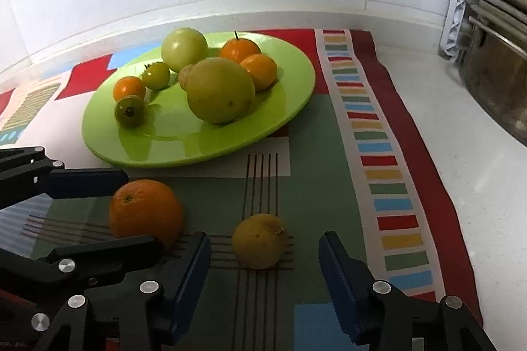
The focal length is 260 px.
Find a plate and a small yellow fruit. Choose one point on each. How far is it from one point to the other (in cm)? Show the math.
Plate: pixel (171, 137), depth ≈ 18.7 cm
Small yellow fruit: pixel (259, 237), depth ≈ 11.4 cm
Offset across the image ≈ 8.8 cm
Depth offset = 18.7 − 11.4 = 7.3 cm
Distance = √(offset across the image² + depth offset²) = √(8.8² + 7.3²) = 11.4 cm
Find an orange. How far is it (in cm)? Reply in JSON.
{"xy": [262, 67], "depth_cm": 20.3}
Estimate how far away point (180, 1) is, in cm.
28.5
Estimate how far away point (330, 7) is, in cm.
28.2
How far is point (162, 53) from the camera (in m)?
0.235
